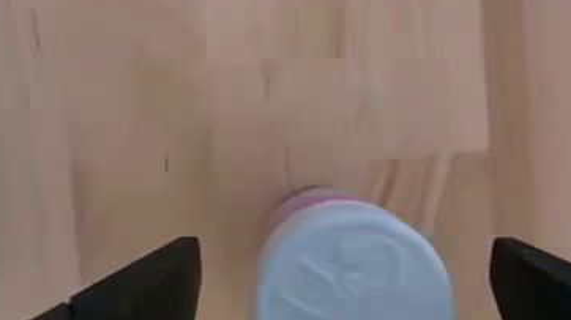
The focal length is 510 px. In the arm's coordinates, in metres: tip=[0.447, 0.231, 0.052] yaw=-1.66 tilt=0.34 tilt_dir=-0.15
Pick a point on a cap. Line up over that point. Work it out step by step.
Cap: at (354, 316)
Spot straight below the gripper: (354, 255)
Offset right in the image ≈ -0.002 m
Offset up in the image ≈ -0.008 m
Image right, in the arm's axes = (cos(yaw), sin(yaw)) = (cos(-1.66), sin(-1.66)) = (-0.089, -0.996)
Image up, in the arm's axes = (-sin(yaw), cos(yaw)) = (0.996, -0.089)
Move = offset right * image right + offset up * image up = -0.002 * (-0.089, -0.996) + (-0.008) * (0.996, -0.089) = (-0.008, 0.003) m
Target = tip + move = (0.447, 0.231) + (-0.008, 0.003) = (0.439, 0.234) m
Length of the move = sqrt((-0.008)^2 + 0.003^2) = 0.009 m
Lined up before the move (within 0.02 m)? 0.009 < 0.02, so yes
